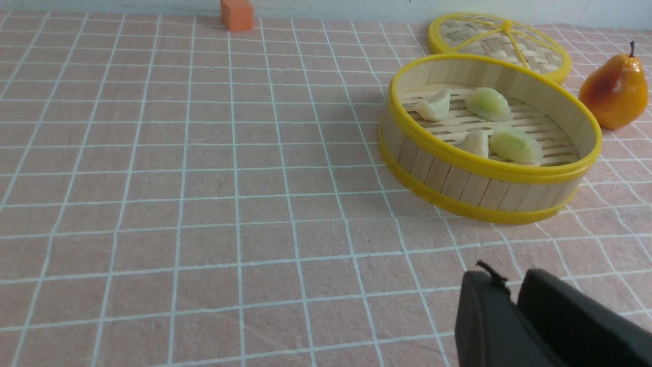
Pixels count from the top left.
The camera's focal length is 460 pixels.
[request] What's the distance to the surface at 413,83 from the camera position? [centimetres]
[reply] 53.6 cm
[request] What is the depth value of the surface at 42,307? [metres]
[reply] 0.321 m
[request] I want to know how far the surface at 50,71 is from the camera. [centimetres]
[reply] 52.8 cm
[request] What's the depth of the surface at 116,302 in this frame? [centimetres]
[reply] 33.2 cm
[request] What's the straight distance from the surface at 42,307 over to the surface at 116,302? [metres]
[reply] 0.048 m
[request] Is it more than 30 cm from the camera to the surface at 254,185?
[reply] yes
